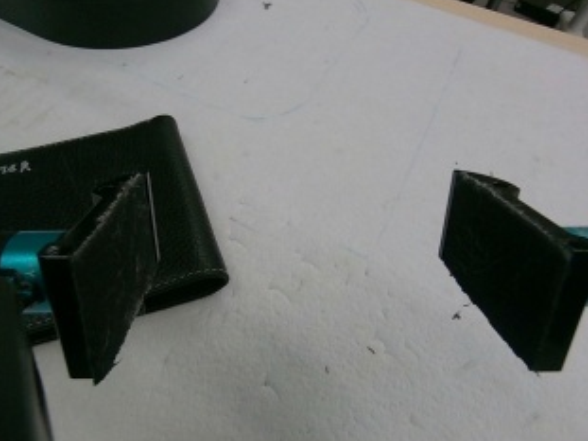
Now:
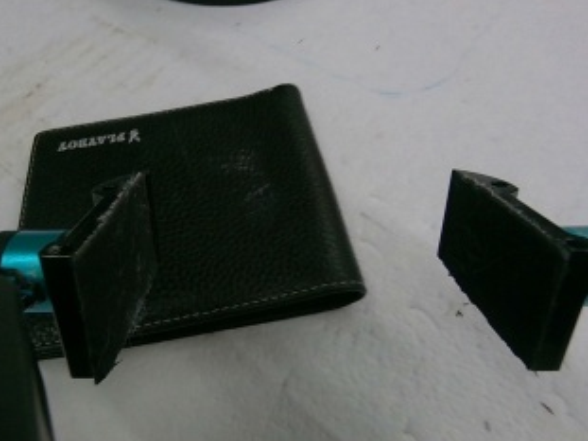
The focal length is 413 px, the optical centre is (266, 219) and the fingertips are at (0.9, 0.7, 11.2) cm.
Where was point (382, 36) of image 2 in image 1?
[251, 71]
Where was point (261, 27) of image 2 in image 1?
[146, 66]
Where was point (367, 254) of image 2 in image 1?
[235, 249]
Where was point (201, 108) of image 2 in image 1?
[87, 139]
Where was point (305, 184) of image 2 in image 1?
[176, 196]
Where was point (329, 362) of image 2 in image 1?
[203, 338]
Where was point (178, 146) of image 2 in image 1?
[66, 173]
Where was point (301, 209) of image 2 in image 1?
[172, 216]
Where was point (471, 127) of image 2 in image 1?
[320, 143]
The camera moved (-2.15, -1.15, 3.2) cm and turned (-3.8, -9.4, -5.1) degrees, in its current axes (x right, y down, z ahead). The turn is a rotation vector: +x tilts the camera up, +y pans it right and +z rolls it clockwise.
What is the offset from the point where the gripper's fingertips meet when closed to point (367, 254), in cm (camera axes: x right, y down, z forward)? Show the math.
In image 1: (235, 249)
Lens distortion: small
With the camera's turn undone = (235, 249) rotated by (3.8, 9.4, 5.1) degrees = (302, 222)
Disparity in x = 302 - 367 = -65 px
Pixels from centre = 302 - 266 = 36 px
Depth = (focal length * move right - pixels from centre * move ahead) / disparity = (413 * (-2.15) - 36 * 3.2) / (-65) = (-887.95 - 115.2) / (-65) = -1003.15 / (-65) = 15.4 cm
Right of the camera = (x - centre x) * depth / focal length = (367 - 266) * 15.4 / 413 = 3.8 cm
Down from the camera = (y - centre y) * depth / focal length = (254 - 219) * 15.4 / 413 = 1.3 cm
From the fingertips = (right, down, depth) - fingertips = (3.8, 1.3, 15.4) - (0.9, 0.7, 11.2) = (2.9, 0.6, 4.2) cm
Would the fingertips close on that exact spot? no
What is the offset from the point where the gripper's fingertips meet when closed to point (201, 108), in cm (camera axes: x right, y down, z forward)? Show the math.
In image 1: (87, 139)
Lens distortion: small
With the camera's turn undone = (87, 139) rotated by (3.8, 9.4, 5.1) degrees = (169, 103)
Disparity in x = 169 - 201 = -32 px
Pixels from centre = 169 - 266 = -97 px
Depth = (focal length * move right - pixels from centre * move ahead) / disparity = (413 * (-2.15) - (-97) * 3.2) / (-32) = (-887.95 - (-310.4)) / (-32) = -577.55 / (-32) = 18.0 cm
Right of the camera = (x - centre x) * depth / focal length = (201 - 266) * 18.0 / 413 = -2.8 cm
Down from the camera = (y - centre y) * depth / focal length = (108 - 219) * 18.0 / 413 = -4.8 cm
From the fingertips = (right, down, depth) - fingertips = (-2.8, -4.8, 18.0) - (0.9, 0.7, 11.2) = (-3.7, -5.5, 6.8) cm
Would the fingertips close on that exact spot? no
